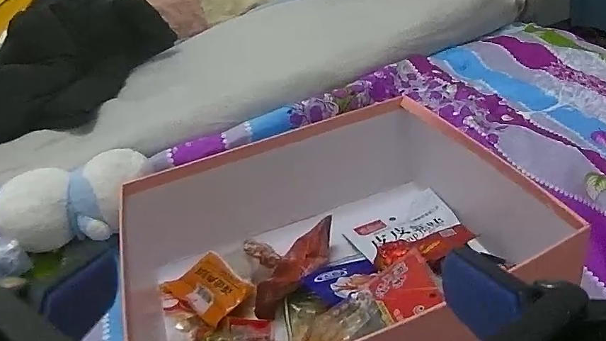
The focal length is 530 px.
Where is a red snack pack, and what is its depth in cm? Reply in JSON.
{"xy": [404, 291], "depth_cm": 40.8}
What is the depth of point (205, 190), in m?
0.578
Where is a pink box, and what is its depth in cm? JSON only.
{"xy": [246, 192], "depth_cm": 59.1}
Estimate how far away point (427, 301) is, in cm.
39.2
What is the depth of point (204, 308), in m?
0.501
